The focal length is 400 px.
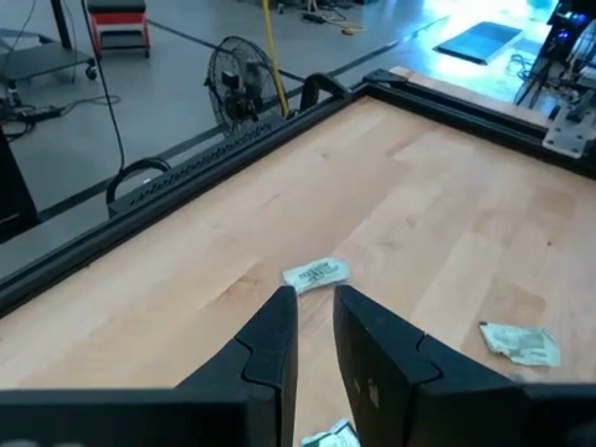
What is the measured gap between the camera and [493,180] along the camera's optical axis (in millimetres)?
543

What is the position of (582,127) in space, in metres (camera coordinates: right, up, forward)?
(0.424, 0.144, 0.621)

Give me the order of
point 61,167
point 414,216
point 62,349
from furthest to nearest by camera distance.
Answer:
1. point 61,167
2. point 414,216
3. point 62,349

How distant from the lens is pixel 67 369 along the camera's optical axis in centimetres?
28.2

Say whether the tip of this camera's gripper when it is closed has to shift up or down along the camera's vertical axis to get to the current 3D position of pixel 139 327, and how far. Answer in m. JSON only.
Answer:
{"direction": "down", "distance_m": 0.063}

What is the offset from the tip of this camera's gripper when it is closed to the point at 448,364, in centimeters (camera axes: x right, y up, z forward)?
(2.0, -0.2, -4.5)

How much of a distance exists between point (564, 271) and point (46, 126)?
8.330 ft

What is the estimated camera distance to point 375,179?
0.51m

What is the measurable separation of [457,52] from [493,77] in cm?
44.6

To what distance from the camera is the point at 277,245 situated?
1.329 ft

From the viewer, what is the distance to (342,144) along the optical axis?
0.57 meters

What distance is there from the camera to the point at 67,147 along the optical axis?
207.0 centimetres

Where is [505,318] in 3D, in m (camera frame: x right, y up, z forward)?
(0.186, -0.085, 0.368)

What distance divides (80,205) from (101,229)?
5.200 ft

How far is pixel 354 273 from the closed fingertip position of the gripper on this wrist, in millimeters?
284

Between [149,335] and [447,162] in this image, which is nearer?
[149,335]

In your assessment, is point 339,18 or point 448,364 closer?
point 448,364

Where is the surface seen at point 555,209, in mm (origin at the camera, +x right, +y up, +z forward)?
(315, 17, 509)

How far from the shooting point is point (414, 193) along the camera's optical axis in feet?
1.64

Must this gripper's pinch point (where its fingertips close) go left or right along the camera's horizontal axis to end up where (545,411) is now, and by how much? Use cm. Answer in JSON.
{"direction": "right", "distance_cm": 1.8}

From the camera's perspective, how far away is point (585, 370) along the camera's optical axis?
0.34 metres

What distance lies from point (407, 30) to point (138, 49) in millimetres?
2544

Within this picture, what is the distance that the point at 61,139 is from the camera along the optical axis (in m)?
2.11

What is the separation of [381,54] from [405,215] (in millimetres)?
3368

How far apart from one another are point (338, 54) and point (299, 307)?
11.118 feet

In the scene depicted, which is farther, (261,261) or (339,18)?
(339,18)

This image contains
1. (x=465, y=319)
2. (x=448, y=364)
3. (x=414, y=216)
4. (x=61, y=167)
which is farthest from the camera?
(x=61, y=167)
